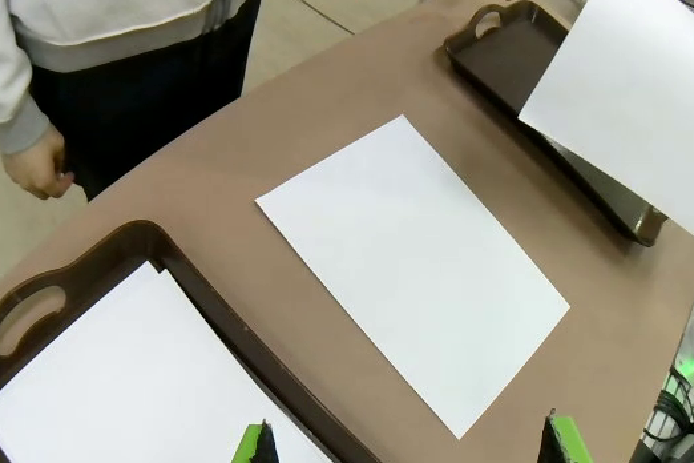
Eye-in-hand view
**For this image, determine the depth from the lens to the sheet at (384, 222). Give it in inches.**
18.9 inches

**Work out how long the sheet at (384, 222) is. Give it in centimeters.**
29.3 centimeters

